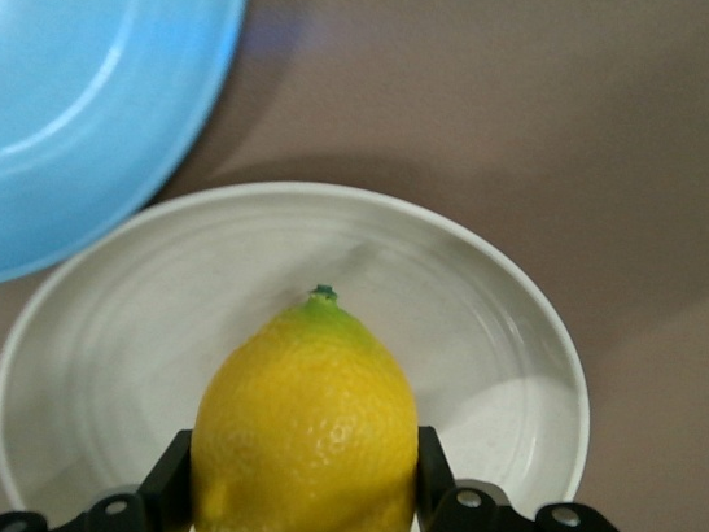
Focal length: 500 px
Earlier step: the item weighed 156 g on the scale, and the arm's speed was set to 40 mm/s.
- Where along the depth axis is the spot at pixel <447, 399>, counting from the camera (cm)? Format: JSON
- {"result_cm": 19.0}
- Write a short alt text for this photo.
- Lemon between gripper jaws above a pale plate
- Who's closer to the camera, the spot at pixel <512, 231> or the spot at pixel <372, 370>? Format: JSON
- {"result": "spot at pixel <372, 370>"}
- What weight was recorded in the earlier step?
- 156 g
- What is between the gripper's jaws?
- A yellow lemon
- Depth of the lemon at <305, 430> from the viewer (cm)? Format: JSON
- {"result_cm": 12.2}
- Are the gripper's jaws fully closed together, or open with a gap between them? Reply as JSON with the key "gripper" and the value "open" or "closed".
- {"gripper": "open"}
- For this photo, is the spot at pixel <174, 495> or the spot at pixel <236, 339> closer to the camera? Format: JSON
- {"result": "spot at pixel <174, 495>"}
